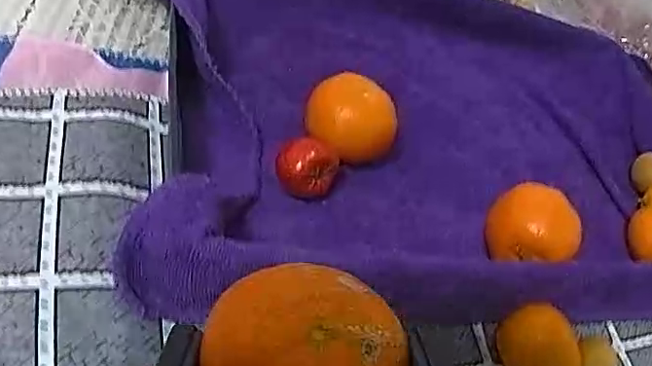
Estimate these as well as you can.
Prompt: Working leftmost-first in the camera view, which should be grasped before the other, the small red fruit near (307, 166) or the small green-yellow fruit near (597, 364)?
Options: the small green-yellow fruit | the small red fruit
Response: the small red fruit

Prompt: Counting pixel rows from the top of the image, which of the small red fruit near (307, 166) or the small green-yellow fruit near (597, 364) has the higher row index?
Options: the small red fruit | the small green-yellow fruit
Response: the small green-yellow fruit

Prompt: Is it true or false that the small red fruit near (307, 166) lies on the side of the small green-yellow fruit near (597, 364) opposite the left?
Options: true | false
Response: false

